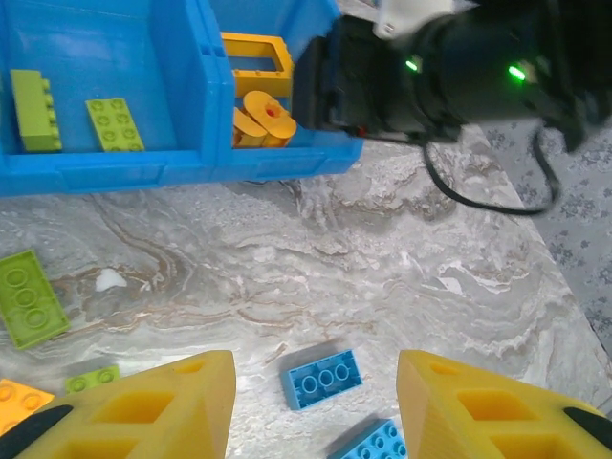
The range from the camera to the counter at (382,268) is 16 inches.
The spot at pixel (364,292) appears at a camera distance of 15 inches.
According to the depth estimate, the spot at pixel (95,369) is 10 inches from the camera.
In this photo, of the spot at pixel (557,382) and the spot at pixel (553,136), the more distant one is the spot at pixel (553,136).
